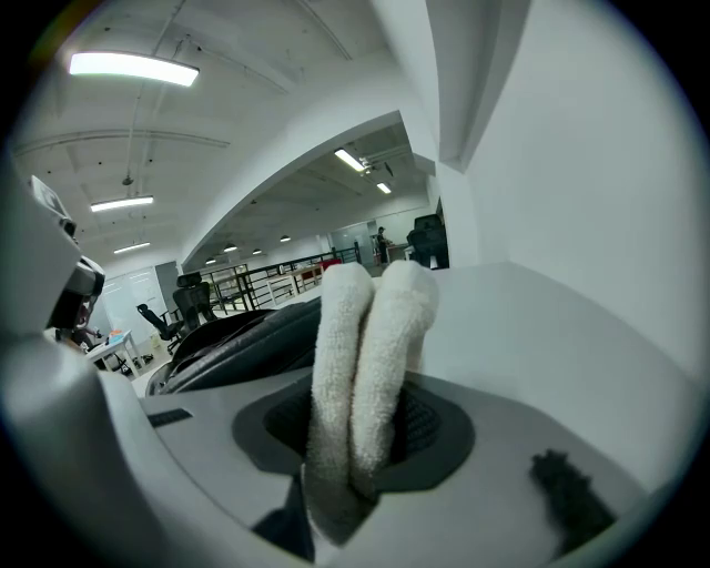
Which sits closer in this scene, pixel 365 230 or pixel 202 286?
pixel 202 286

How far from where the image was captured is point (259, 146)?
1813mm

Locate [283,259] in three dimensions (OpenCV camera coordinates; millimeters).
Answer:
(-2530, -938, 5371)

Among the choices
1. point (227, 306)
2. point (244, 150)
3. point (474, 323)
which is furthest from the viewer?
point (227, 306)

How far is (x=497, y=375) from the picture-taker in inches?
5.54

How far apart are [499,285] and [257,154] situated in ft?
10.028

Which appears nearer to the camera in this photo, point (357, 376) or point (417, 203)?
point (357, 376)

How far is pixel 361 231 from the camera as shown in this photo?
541.5 centimetres

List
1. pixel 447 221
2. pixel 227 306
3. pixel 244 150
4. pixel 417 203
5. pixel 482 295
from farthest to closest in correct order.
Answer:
pixel 417 203
pixel 227 306
pixel 244 150
pixel 447 221
pixel 482 295

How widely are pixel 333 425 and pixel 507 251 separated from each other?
35.12 inches

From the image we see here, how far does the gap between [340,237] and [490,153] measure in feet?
17.535

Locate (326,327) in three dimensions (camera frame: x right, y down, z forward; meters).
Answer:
(-0.014, 0.018, 0.073)

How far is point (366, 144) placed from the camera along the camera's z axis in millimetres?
3171

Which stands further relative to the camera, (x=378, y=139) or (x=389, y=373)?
(x=378, y=139)

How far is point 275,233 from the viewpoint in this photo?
205.44 inches

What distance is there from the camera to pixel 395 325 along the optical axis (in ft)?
0.230

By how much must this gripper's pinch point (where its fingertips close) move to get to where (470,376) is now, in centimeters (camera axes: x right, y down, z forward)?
(13.5, 4.9, 4.9)

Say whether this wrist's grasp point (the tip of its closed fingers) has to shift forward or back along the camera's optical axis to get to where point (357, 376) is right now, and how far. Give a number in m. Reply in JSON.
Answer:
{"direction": "back", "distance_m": 0.039}

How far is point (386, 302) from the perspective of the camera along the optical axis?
0.077 metres

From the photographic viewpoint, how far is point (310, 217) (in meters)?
5.277

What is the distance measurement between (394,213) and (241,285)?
4886 millimetres

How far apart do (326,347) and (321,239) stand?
5.530 meters

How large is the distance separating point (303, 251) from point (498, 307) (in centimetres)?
560.7

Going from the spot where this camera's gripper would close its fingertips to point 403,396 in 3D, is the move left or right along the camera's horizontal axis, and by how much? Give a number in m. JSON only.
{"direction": "right", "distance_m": 0.027}

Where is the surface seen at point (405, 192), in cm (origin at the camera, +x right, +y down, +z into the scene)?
(155.0, -306.9, 491.9)

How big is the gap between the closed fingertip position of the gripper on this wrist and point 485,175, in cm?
105.1

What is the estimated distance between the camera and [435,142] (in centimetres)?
93.6
